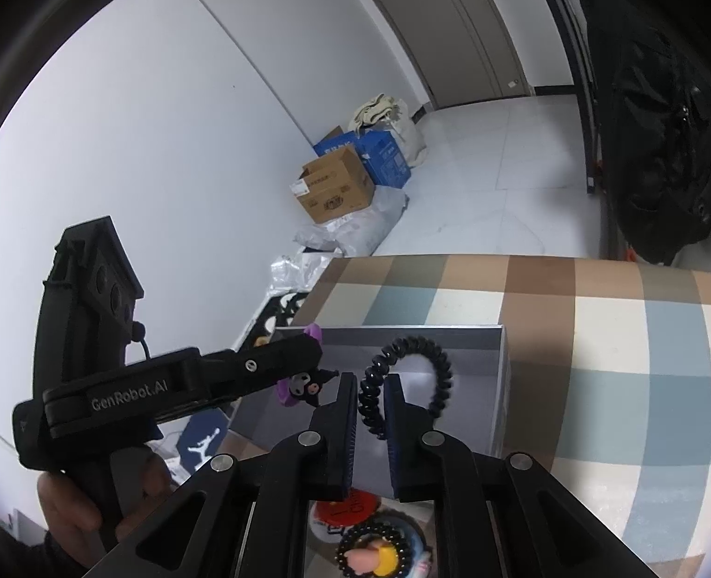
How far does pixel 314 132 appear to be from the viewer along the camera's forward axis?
4.043ft

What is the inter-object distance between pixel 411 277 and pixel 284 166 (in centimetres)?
104.5

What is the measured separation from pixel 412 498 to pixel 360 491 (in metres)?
0.132

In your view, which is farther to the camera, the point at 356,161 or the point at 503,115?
the point at 503,115

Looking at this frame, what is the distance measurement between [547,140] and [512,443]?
58.26 inches

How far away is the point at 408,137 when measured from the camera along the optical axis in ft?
4.338

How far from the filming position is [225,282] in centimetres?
97.9

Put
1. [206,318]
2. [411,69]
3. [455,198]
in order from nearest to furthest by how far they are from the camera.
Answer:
[206,318]
[455,198]
[411,69]

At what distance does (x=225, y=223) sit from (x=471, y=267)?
3.098ft

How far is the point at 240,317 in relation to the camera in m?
1.032

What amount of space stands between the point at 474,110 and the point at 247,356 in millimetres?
2225

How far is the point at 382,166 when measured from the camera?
1.189m

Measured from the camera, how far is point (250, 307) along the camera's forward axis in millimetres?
1062

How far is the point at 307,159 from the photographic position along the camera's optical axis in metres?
1.207

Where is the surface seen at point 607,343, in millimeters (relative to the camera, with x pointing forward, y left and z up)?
(139, -175, -34)

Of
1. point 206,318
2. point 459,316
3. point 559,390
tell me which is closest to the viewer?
point 559,390

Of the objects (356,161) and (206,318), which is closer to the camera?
(206,318)

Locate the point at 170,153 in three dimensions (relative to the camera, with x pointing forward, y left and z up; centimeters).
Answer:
(75.9, 63.9, 47.6)

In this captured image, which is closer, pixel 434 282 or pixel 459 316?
pixel 459 316

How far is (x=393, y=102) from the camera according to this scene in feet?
3.902

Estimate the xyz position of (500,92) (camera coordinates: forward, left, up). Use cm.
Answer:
(161.1, -107.8, 154.0)

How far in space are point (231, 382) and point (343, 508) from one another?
4.76 inches

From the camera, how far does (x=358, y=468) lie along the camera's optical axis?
0.177m
